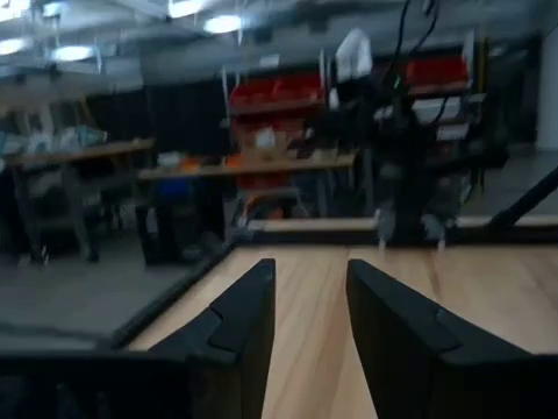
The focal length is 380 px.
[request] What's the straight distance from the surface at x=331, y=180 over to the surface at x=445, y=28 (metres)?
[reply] approx. 2.637 metres
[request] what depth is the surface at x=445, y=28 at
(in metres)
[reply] approx. 4.445 metres
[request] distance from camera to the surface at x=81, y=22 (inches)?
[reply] approx. 189.8 inches
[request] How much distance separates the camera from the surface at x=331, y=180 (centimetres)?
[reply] approx. 339.1 centimetres
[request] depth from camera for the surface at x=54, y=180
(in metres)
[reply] approx. 3.459 metres
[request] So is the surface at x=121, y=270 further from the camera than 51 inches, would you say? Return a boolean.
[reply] true
